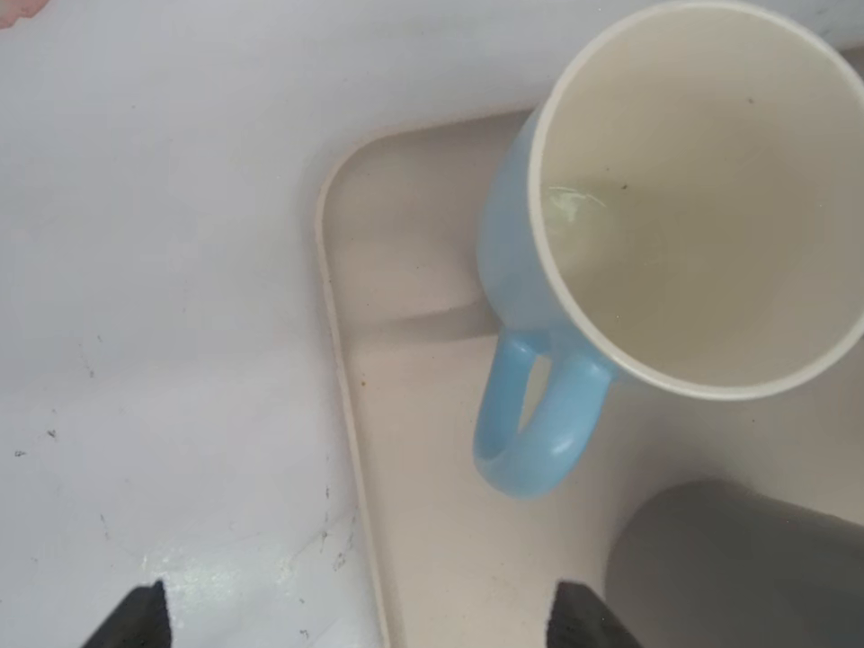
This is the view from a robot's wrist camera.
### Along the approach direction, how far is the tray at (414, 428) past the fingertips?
approximately 11.7 centimeters

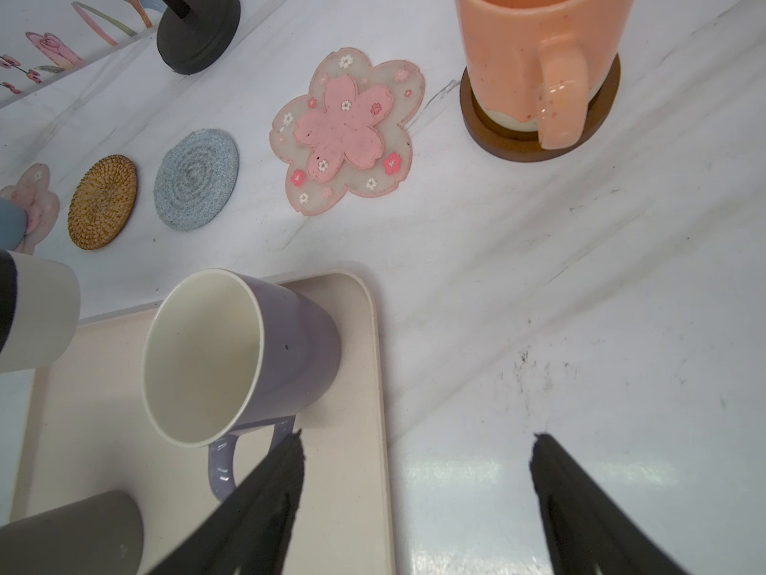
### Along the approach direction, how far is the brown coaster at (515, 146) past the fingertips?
approximately 17.7 centimeters

